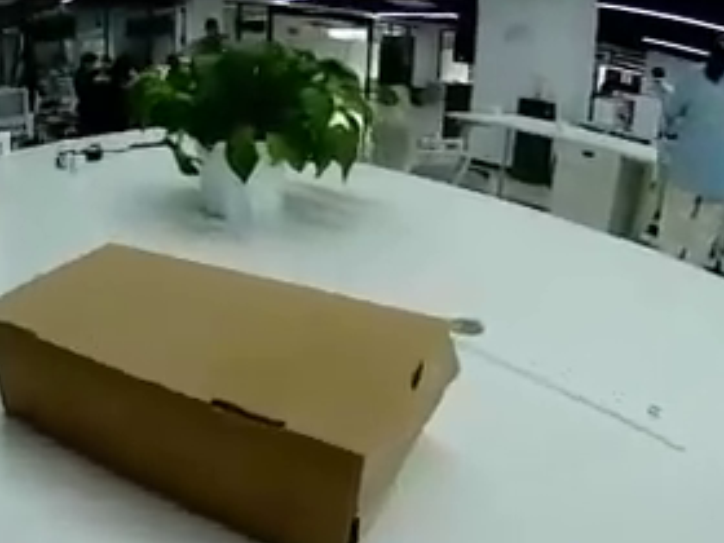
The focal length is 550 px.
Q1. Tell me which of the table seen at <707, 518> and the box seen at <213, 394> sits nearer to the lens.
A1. The box

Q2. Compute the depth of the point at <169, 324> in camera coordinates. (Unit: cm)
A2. 32 cm

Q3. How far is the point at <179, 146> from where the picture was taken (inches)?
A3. 35 in

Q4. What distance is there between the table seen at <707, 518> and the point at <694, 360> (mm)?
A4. 266 mm

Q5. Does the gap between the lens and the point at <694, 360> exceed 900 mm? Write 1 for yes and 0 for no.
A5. 0

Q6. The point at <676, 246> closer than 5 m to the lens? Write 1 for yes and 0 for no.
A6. 1

